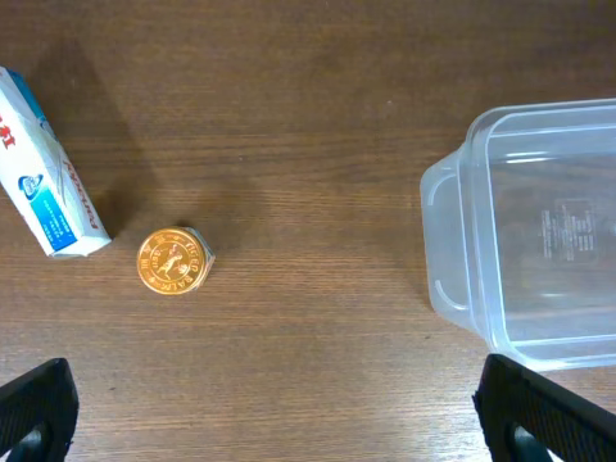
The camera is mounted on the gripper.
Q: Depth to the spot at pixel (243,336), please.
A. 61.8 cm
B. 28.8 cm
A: B
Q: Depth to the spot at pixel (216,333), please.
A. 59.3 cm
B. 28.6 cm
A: B
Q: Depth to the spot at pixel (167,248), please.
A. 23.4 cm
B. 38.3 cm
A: A
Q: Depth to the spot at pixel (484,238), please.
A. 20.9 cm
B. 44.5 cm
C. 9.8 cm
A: A
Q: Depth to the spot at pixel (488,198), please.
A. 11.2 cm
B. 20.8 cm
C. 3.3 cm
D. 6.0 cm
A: B
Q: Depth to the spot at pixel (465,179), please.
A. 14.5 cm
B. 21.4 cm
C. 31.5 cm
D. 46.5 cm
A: B
